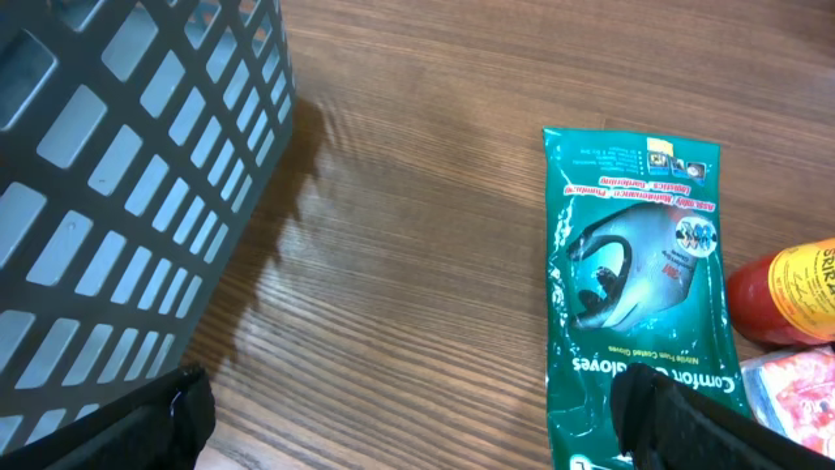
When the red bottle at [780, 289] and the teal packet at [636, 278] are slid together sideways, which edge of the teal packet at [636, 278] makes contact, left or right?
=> Right
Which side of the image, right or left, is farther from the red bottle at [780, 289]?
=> Left
